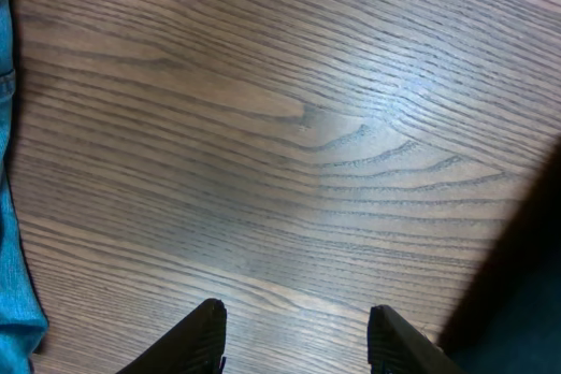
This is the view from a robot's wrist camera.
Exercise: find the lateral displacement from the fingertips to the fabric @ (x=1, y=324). 20.9 centimeters left
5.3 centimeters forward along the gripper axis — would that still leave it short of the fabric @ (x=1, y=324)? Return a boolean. True
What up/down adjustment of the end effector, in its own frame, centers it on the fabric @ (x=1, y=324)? 11.6 centimeters down
